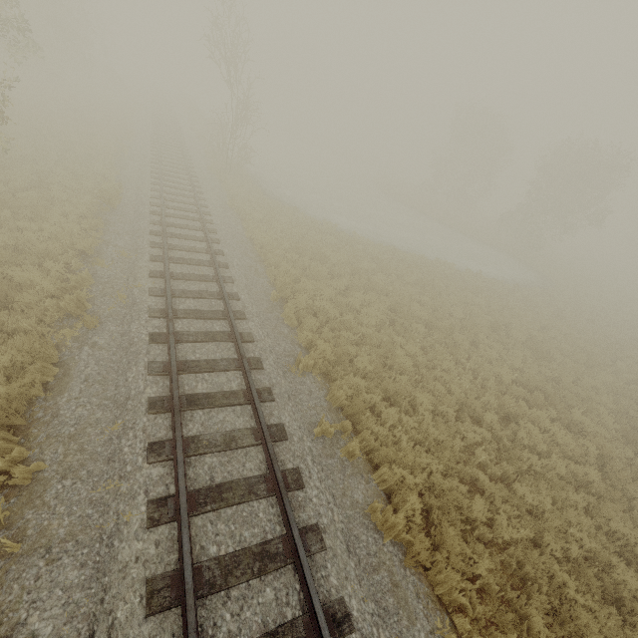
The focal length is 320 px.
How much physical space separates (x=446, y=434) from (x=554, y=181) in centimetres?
3478

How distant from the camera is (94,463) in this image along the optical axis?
16.9 feet

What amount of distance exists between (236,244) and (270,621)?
39.6ft

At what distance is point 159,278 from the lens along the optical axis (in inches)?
376

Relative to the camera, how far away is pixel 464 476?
794cm

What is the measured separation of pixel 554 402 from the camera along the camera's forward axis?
441 inches

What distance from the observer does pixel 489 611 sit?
5.68 meters

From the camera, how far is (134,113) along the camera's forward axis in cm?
2938

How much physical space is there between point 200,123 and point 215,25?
725 inches

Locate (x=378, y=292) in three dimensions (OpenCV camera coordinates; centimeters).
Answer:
(274, -122, 1475)

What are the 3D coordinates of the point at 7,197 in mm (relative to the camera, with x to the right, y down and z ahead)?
(-10933, -4251, 11195)

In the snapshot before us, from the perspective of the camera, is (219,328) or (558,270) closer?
(219,328)

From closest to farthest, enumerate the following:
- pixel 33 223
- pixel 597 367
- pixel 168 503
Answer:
pixel 168 503 → pixel 33 223 → pixel 597 367

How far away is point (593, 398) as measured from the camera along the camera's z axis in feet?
41.1

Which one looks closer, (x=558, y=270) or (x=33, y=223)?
(x=33, y=223)

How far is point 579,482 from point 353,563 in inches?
299

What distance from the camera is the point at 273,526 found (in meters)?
5.06

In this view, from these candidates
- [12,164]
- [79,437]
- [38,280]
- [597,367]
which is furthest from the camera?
[597,367]

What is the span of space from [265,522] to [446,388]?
7.28m

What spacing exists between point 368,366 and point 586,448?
7118mm

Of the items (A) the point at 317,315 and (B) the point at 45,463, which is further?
(A) the point at 317,315

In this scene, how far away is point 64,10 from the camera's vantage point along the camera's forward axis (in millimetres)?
28156
